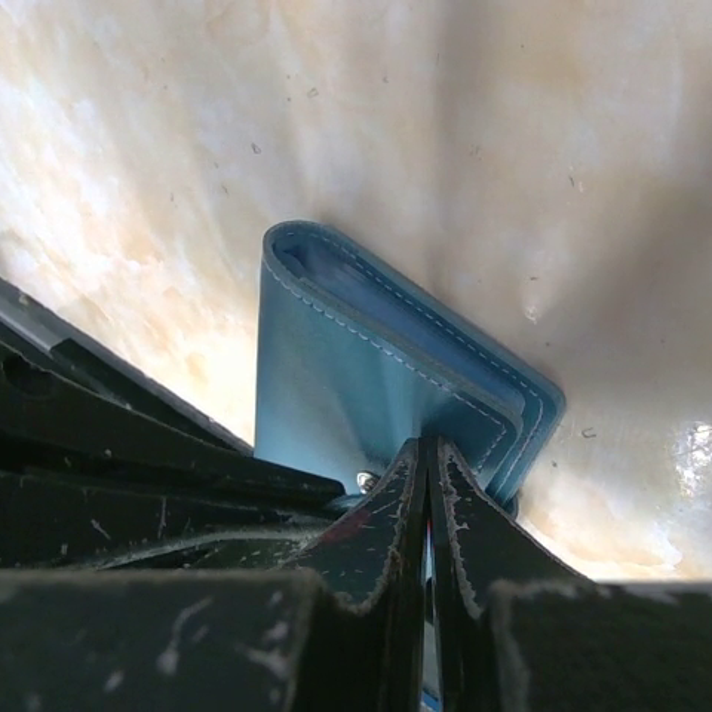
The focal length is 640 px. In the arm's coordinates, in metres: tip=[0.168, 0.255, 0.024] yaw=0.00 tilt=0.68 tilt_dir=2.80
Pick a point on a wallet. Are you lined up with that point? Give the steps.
Wallet: pixel (380, 371)
Spot straight below the gripper: (470, 412)
Gap right in the picture ≈ -0.014 m
Gap up in the picture ≈ 0.016 m
Picture right, in the arm's axes = (cos(yaw), sin(yaw)) = (cos(0.00), sin(0.00)) = (1.000, 0.000)
Picture up, in the arm's axes = (-sin(yaw), cos(yaw)) = (0.000, 1.000)
Move = gap right × picture right + gap up × picture up = -0.014 × (1.000, 0.000) + 0.016 × (0.000, 1.000) = (-0.014, 0.016) m
Goal = tip + move = (0.168, 0.255) + (-0.014, 0.016) = (0.154, 0.271) m
Distance to move = √((-0.014)² + 0.016²) = 0.021 m
Lined up (within 0.02 m)? 0.021 ≥ 0.02, so no
